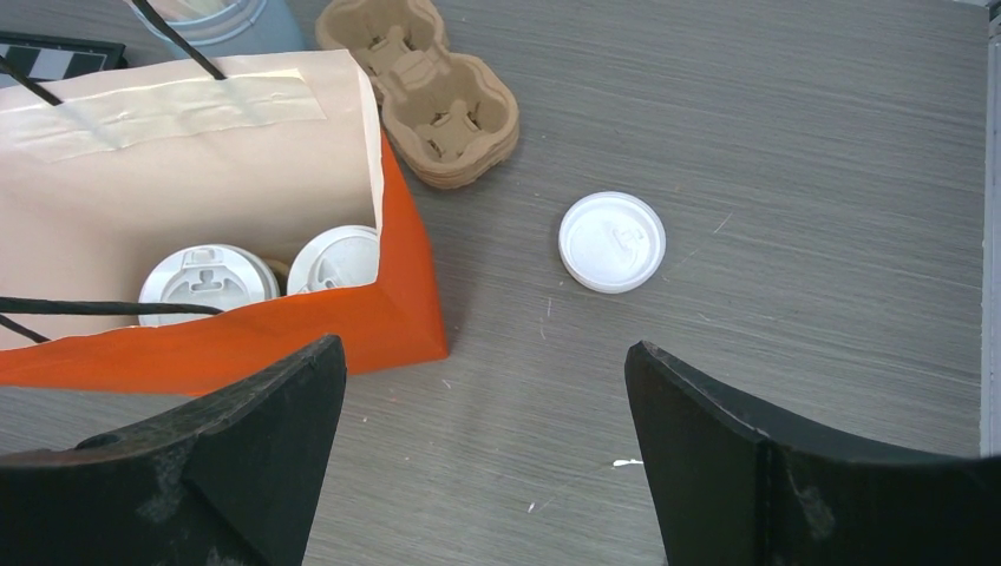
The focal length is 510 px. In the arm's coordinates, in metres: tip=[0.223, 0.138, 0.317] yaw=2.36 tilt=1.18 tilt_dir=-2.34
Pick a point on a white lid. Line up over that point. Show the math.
White lid: pixel (613, 238)
Spot straight below the gripper: (502, 417)
Offset right in the image ≈ 0.100 m
Offset up in the image ≈ 0.154 m
Image right, in the arm's axes = (cos(yaw), sin(yaw)) = (cos(2.36), sin(2.36)) = (-0.710, 0.704)
Image up, in the arm's axes = (-sin(yaw), cos(yaw)) = (-0.704, -0.710)
Move = offset right · image right + offset up · image up = 0.100 · (-0.710, 0.704) + 0.154 · (-0.704, -0.710) = (-0.179, -0.039) m
Goal = tip + move = (0.223, 0.138) + (-0.179, -0.039) = (0.044, 0.099) m
Length of the move = √((-0.179)² + (-0.039)²) = 0.183 m
Lined up already (within 0.02 m)? 0.183 ≥ 0.02, so no
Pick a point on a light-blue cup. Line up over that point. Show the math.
Light-blue cup: pixel (255, 28)
Spot straight below the gripper: (502, 417)
Offset right in the image ≈ -0.191 m
Offset up in the image ≈ 0.290 m
Image right, in the arm's axes = (cos(yaw), sin(yaw)) = (cos(2.36), sin(2.36)) = (-0.710, 0.704)
Image up, in the arm's axes = (-sin(yaw), cos(yaw)) = (-0.704, -0.710)
Move = offset right · image right + offset up · image up = -0.191 · (-0.710, 0.704) + 0.290 · (-0.704, -0.710) = (-0.069, -0.340) m
Goal = tip + move = (0.223, 0.138) + (-0.069, -0.340) = (0.154, -0.202) m
Length of the move = √((-0.069)² + (-0.340)²) = 0.347 m
Lined up already (within 0.02 m)? 0.347 ≥ 0.02, so no
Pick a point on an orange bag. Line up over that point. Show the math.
Orange bag: pixel (273, 179)
Spot straight below the gripper: (502, 417)
Offset right in the image ≈ -0.141 m
Offset up in the image ≈ 0.136 m
Image right, in the arm's axes = (cos(yaw), sin(yaw)) = (cos(2.36), sin(2.36)) = (-0.710, 0.704)
Image up, in the arm's axes = (-sin(yaw), cos(yaw)) = (-0.704, -0.710)
Move = offset right · image right + offset up · image up = -0.141 · (-0.710, 0.704) + 0.136 · (-0.704, -0.710) = (0.004, -0.196) m
Goal = tip + move = (0.223, 0.138) + (0.004, -0.196) = (0.227, -0.058) m
Length of the move = √(0.004² + (-0.196)²) = 0.196 m
Lined up already (within 0.02 m)? 0.196 ≥ 0.02, so no
